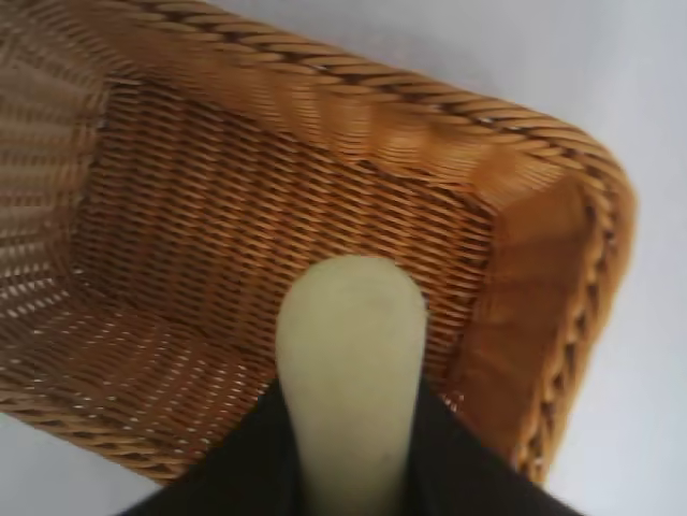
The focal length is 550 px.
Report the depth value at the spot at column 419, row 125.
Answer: 215 mm.
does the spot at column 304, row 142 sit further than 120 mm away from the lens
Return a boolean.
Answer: True
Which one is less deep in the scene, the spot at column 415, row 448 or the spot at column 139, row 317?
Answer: The spot at column 415, row 448.
